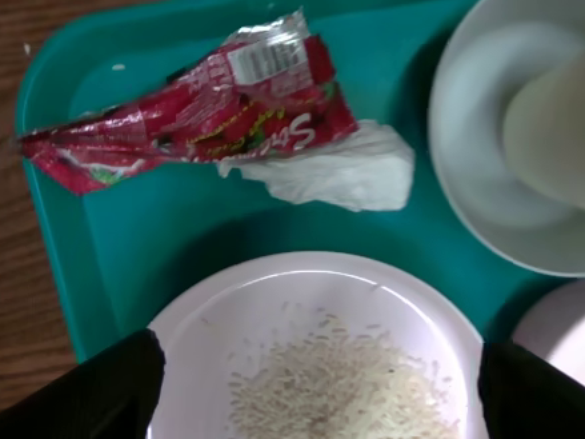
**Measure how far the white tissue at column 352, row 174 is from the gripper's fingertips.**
Approx. 9.0 cm.

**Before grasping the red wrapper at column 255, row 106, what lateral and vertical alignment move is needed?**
2.6 cm left, 3.0 cm up.

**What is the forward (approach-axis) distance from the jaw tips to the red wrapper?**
Approx. 10.2 cm.

